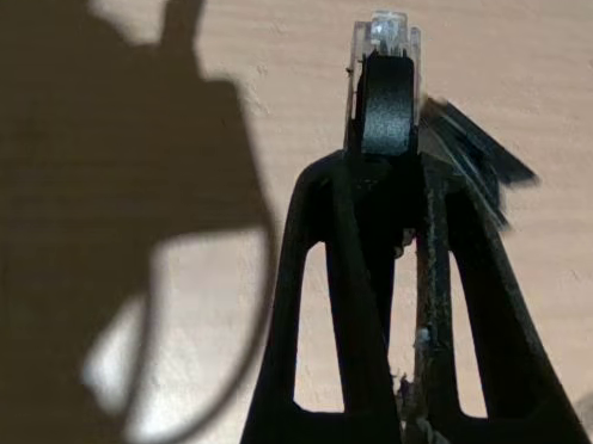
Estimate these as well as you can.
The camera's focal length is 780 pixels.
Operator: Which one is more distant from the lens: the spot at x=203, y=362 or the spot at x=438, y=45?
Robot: The spot at x=438, y=45.
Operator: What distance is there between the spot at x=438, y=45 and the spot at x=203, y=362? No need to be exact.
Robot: 177 mm.
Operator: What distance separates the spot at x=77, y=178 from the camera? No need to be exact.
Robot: 295 mm.
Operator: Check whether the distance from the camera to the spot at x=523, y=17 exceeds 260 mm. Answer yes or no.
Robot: Yes.
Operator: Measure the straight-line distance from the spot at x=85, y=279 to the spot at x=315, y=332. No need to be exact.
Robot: 92 mm.
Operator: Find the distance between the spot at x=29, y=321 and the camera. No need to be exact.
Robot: 285 mm.
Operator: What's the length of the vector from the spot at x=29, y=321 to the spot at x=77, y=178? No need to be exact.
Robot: 56 mm.
